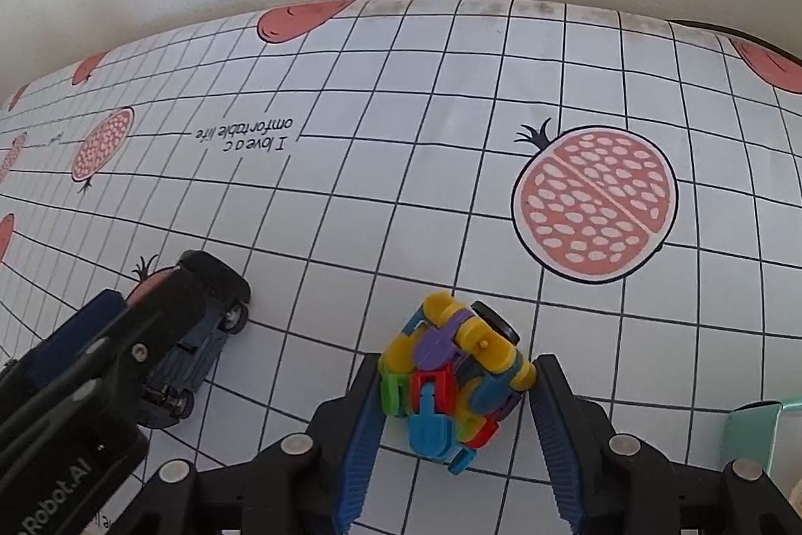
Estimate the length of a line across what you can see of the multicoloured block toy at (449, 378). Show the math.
Real span ~ 3.6 cm
Edge pixels: (397, 336), (502, 420)
Apparent span = sqrt((502 - 397)**2 + (420 - 336)**2) = 134 px
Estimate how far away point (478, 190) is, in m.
0.16
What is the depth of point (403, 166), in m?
0.17
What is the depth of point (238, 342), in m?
0.15
